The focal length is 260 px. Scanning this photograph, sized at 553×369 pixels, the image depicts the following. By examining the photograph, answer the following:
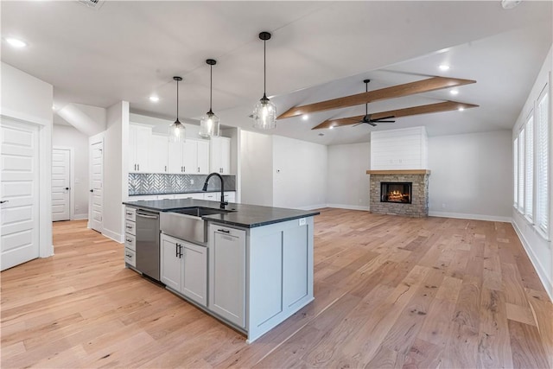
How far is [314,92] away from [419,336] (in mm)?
5527

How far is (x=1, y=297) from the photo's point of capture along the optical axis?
8.89 feet

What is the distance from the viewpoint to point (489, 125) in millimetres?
7242

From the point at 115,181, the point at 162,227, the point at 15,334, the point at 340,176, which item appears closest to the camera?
the point at 15,334

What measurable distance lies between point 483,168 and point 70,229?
1129cm

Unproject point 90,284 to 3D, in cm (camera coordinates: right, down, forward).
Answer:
(-217, 117, 305)

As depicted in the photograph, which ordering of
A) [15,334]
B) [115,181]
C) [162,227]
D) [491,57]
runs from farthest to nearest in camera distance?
[115,181] > [491,57] > [162,227] > [15,334]

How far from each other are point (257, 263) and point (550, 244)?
319cm

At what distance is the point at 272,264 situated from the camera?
2.20 meters

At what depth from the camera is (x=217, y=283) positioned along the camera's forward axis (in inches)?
89.0

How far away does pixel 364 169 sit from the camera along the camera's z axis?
10.1 meters

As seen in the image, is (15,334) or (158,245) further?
(158,245)

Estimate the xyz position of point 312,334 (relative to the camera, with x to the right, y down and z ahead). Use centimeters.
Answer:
(29, 121, 210)

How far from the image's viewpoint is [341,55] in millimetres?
3125

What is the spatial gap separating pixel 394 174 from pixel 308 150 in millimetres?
3241

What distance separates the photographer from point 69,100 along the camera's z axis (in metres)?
4.98

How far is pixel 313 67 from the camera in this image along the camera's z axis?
11.4 ft

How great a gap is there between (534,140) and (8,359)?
20.2 feet

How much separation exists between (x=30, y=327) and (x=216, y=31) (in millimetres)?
3104

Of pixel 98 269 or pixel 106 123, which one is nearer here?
pixel 98 269

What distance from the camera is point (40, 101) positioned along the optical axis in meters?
3.95

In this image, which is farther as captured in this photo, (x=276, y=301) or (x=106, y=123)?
(x=106, y=123)

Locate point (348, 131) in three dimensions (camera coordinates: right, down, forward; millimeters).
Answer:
(2622, -1915, 9500)
